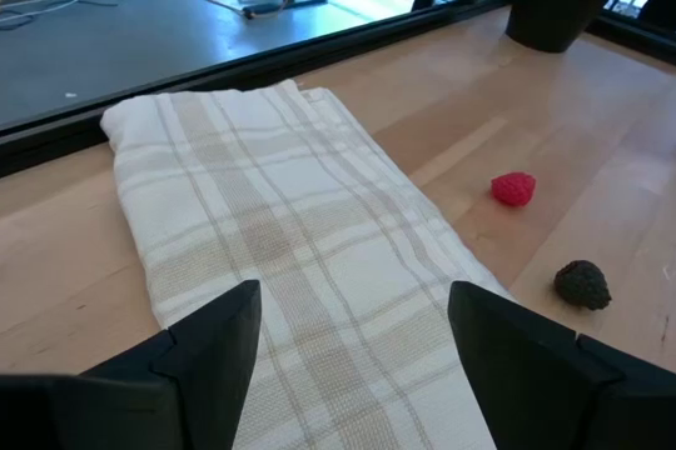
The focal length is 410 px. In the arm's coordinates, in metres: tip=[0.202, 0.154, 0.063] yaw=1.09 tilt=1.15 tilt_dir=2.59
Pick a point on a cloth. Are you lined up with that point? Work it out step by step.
Cloth: at (267, 195)
Where the gripper would land if it went straight down: (304, 411)
Gap right in the picture: about -0.025 m
Gap up in the picture: about 0.118 m
Picture right, in the arm's axes = (cos(yaw), sin(yaw)) = (cos(1.09), sin(1.09)) = (0.462, 0.887)
Picture up, in the arm's axes = (-sin(yaw), cos(yaw)) = (-0.887, 0.462)
Move = gap right * picture right + gap up * picture up = -0.025 * (0.462, 0.887) + 0.118 * (-0.887, 0.462) = (-0.116, 0.032) m
Goal = tip + move = (0.202, 0.154) + (-0.116, 0.032) = (0.086, 0.186) m
Distance to move = sqrt((-0.116)^2 + 0.032^2) = 0.120 m
Lined up (within 0.02 m)? 0.120 >= 0.02, so no
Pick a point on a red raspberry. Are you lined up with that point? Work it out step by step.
Red raspberry: at (512, 186)
Where the gripper would land if it went straight down: (304, 411)
Gap right in the picture: about 0.141 m
Gap up in the picture: about 0.155 m
Picture right, in the arm's axes = (cos(yaw), sin(yaw)) = (cos(1.09), sin(1.09)) = (0.462, 0.887)
Picture up, in the arm's axes = (-sin(yaw), cos(yaw)) = (-0.887, 0.462)
Move = gap right * picture right + gap up * picture up = 0.141 * (0.462, 0.887) + 0.155 * (-0.887, 0.462) = (-0.072, 0.197) m
Goal = tip + move = (0.202, 0.154) + (-0.072, 0.197) = (0.130, 0.351) m
Distance to move = sqrt((-0.072)^2 + 0.197^2) = 0.210 m
Lined up (within 0.02 m)? 0.210 >= 0.02, so no
